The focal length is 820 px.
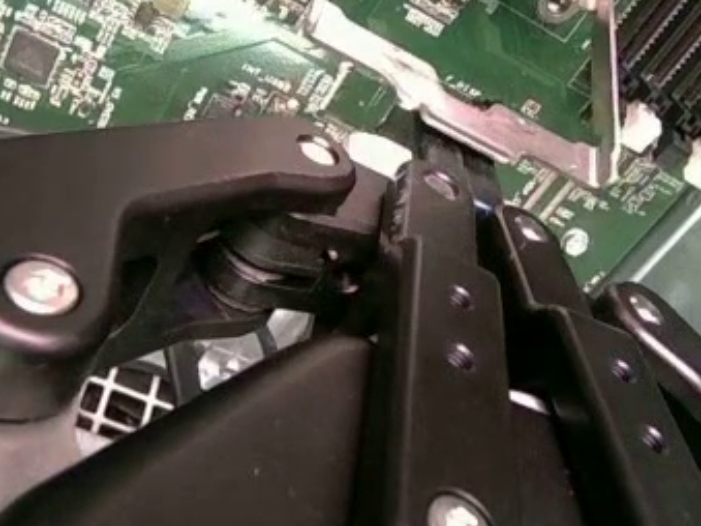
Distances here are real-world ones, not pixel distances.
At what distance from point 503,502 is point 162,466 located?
0.093 ft

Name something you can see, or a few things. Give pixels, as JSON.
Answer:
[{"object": "thin locking lever", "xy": [608, 69]}]

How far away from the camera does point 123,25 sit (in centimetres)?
18.7

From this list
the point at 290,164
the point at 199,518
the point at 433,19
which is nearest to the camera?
the point at 199,518

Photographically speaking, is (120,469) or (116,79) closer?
(120,469)

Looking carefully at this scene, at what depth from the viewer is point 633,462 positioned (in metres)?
0.081

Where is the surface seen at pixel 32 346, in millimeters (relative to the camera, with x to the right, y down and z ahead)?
(-26, 7, 68)

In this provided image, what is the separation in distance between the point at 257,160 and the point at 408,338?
0.113 feet

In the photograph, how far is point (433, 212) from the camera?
0.392 ft

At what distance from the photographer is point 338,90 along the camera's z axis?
0.198 m

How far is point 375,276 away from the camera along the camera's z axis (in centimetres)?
10.7

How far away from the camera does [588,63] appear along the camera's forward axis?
194mm

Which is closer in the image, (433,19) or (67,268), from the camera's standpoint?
(67,268)

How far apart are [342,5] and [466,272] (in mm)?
105

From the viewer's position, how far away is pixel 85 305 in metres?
0.072

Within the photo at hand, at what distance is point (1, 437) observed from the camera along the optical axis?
0.230 feet

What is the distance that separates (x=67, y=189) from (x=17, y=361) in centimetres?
2.2

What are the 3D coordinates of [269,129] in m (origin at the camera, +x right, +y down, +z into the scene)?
(-0.011, -0.019, 0.114)
